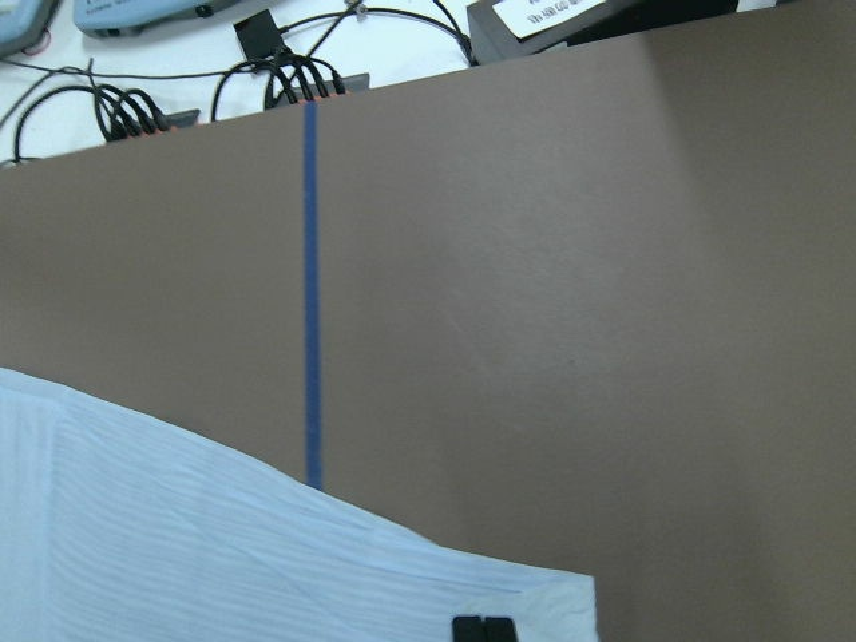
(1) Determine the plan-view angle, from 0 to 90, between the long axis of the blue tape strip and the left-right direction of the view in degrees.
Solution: 85
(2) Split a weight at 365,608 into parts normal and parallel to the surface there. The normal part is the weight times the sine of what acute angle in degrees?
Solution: 89
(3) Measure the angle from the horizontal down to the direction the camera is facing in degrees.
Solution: 65
